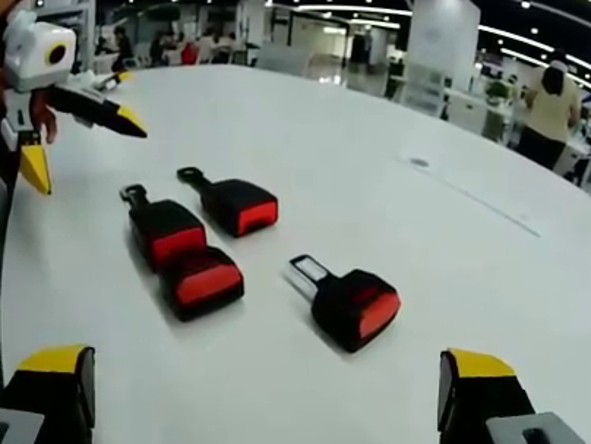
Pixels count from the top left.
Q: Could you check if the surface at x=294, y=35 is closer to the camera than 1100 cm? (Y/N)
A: Y.
